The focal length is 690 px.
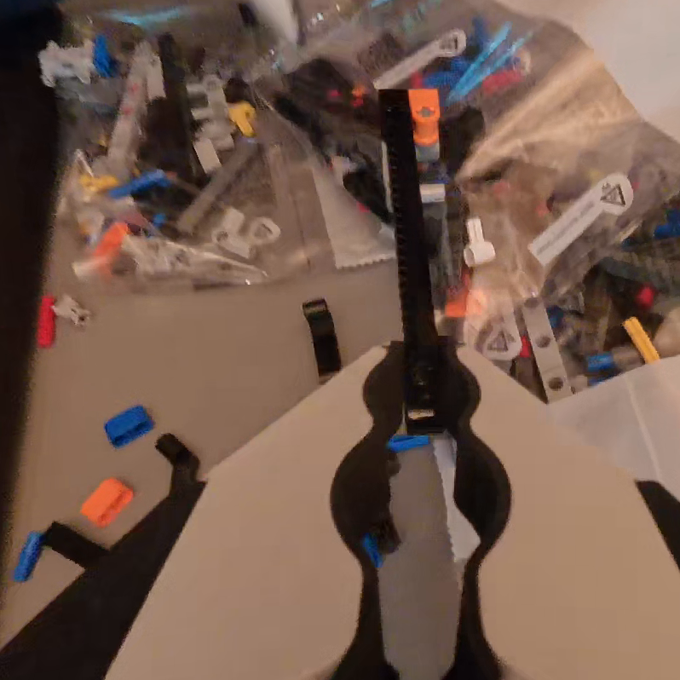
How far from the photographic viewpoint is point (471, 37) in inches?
9.91

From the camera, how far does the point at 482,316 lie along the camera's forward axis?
0.724 ft

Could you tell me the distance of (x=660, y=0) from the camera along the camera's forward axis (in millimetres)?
219

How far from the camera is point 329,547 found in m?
0.082

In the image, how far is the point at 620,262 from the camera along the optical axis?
21.1 centimetres

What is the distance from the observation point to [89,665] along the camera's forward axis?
0.070 meters

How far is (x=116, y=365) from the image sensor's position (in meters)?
0.273

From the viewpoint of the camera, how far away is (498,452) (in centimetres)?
9.7
